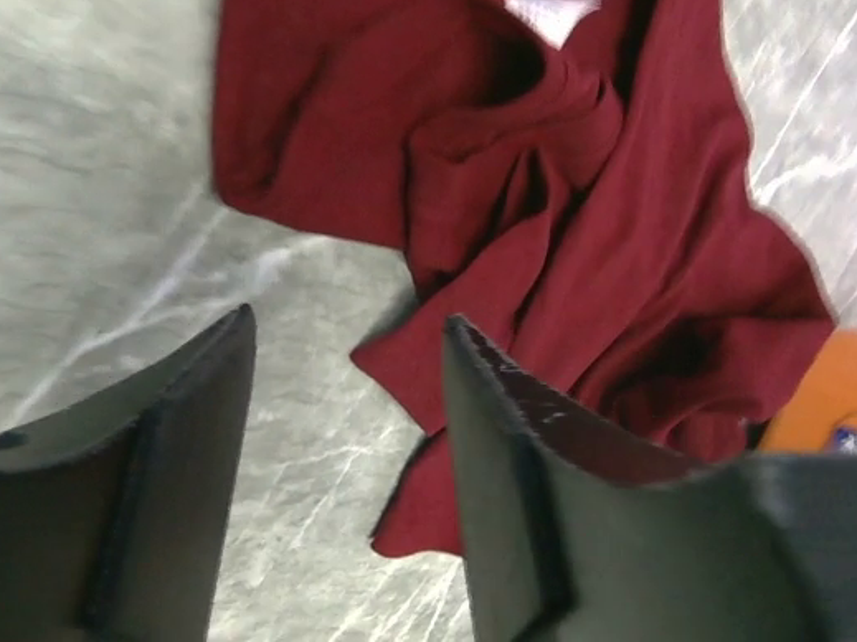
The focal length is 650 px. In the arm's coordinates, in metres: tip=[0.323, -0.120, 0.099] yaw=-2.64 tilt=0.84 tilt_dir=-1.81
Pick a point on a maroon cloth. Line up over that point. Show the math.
Maroon cloth: pixel (560, 197)
Going straight down, the gripper lands at: (201, 241)
Offset right in the image ~ 0.152 m
Offset up in the image ~ 0.001 m
Image right, in the arm's axes = (cos(yaw), sin(yaw)) = (cos(-2.64), sin(-2.64)) = (-0.877, -0.481)
Image up, in the arm's axes = (-sin(yaw), cos(yaw)) = (0.481, -0.877)
Move = offset right * image right + offset up * image up = 0.152 * (-0.877, -0.481) + 0.001 * (0.481, -0.877) = (-0.133, -0.074) m
New position = tip + move = (0.323, -0.120) + (-0.133, -0.074) = (0.190, -0.194) m
Distance to move = sqrt((-0.133)**2 + (-0.074)**2) = 0.152 m
Lined up already (within 0.02 m)? 0.152 >= 0.02, so no
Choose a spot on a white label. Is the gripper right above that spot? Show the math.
White label: pixel (552, 14)
Going straight down, the gripper lands at: (201, 241)
Offset right in the image ~ 0.151 m
Offset up in the image ~ 0.077 m
Image right, in the arm's axes = (cos(yaw), sin(yaw)) = (cos(-2.64), sin(-2.64)) = (-0.877, -0.481)
Image up, in the arm's axes = (-sin(yaw), cos(yaw)) = (0.481, -0.877)
Move = offset right * image right + offset up * image up = 0.151 * (-0.877, -0.481) + 0.077 * (0.481, -0.877) = (-0.095, -0.140) m
New position = tip + move = (0.323, -0.120) + (-0.095, -0.140) = (0.228, -0.260) m
Distance to move = sqrt((-0.095)**2 + (-0.140)**2) = 0.169 m
Lined up (within 0.02 m)? 0.169 >= 0.02, so no
